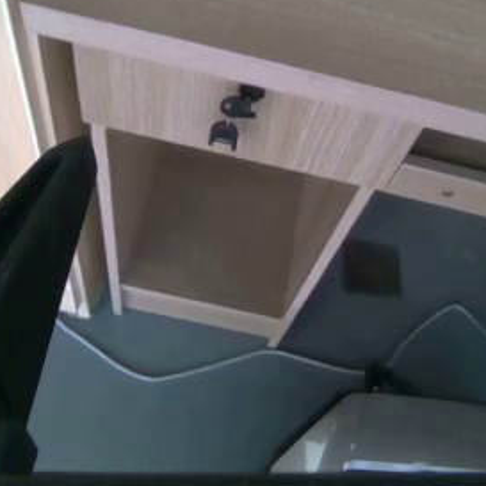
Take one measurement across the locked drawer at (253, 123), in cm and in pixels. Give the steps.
Actual size ≈ 25.5 cm
Edges: (80, 83), (400, 158)
Size in the image = √((400 − 80)² + (158 − 83)²) = 329 px
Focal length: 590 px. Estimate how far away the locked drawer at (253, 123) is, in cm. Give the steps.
Distance from the camera = focal length × actual size / size in the image = 590 × 25.5 / 329 = 45.7 cm
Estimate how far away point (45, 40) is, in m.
0.42
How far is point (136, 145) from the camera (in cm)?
65.9
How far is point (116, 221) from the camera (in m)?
0.64
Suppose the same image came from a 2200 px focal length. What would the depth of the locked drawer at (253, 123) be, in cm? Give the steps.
Distance from the camera = focal length × actual size / size in the image = 2200 × 25.5 / 329 = 170.5 cm
